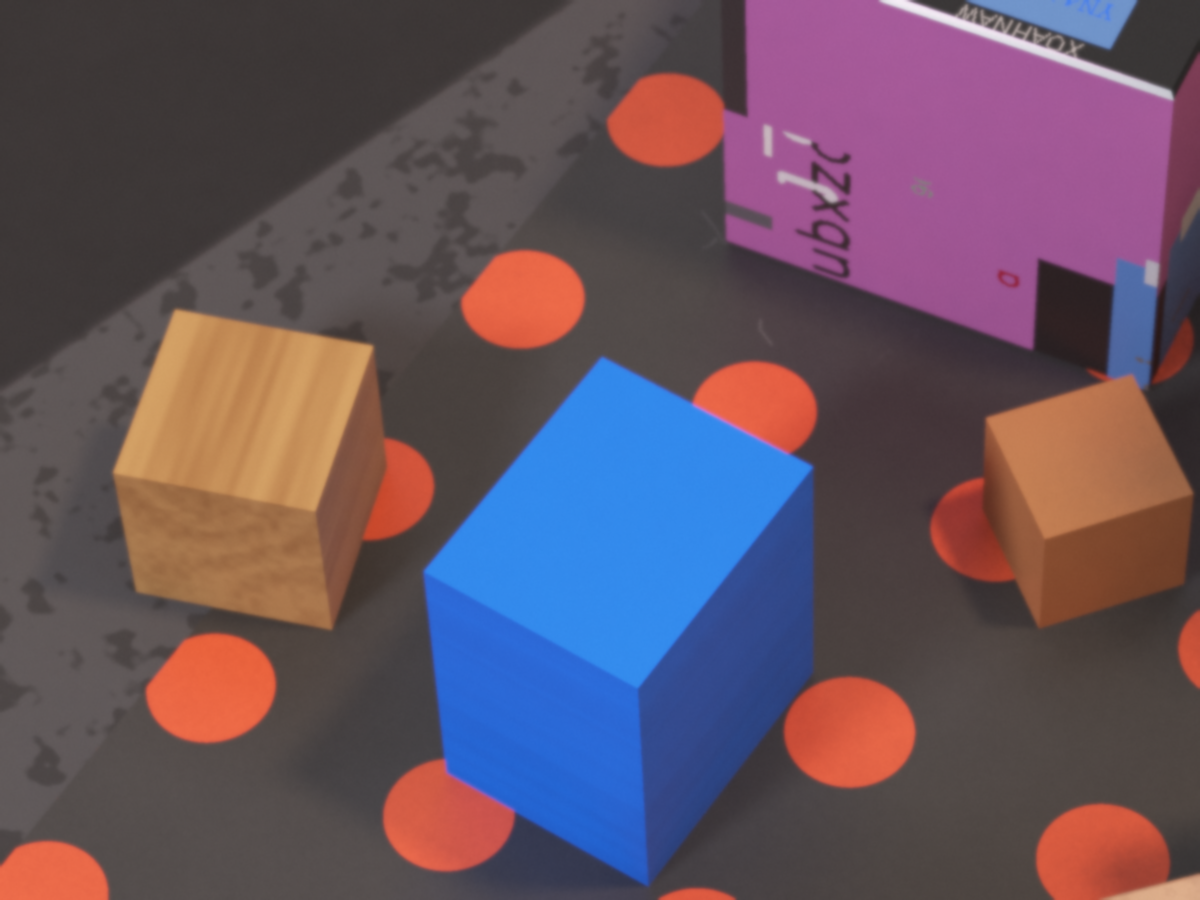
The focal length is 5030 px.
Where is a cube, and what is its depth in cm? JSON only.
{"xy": [1086, 500], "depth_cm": 73.9}
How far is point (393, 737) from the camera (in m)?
0.747
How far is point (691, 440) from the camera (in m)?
0.712
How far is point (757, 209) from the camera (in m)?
0.789
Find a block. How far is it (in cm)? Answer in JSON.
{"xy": [623, 619], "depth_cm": 69.5}
